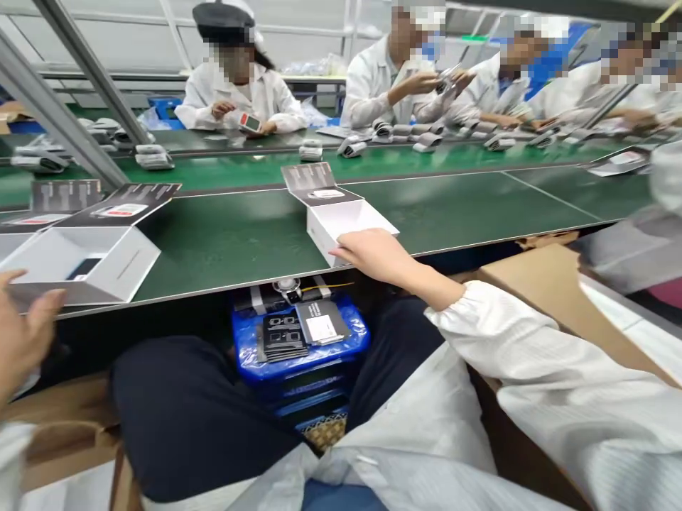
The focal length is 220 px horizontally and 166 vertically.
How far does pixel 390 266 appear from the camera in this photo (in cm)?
30.5

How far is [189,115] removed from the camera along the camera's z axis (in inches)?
32.63

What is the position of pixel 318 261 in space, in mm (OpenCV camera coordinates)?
(-42, 15, 406)

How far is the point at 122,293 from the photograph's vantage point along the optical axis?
294 millimetres

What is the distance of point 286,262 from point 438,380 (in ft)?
1.144

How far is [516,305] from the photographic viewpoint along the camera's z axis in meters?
0.265

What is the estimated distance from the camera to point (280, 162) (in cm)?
120.1

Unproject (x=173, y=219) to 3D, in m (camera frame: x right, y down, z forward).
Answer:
(-0.370, -0.106, 0.454)

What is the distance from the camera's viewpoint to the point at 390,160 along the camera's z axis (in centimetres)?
127.7

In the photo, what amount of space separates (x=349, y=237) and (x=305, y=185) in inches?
10.13

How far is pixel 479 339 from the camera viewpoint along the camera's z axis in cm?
25.9

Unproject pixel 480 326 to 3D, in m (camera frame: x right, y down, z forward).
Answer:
(0.148, 0.100, 0.253)

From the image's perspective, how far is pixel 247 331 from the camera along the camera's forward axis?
48.4 cm

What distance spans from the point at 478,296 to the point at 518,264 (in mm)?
209

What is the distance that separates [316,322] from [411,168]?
118.1 centimetres

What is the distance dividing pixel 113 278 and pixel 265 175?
90.3 cm

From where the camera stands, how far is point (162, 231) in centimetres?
42.1
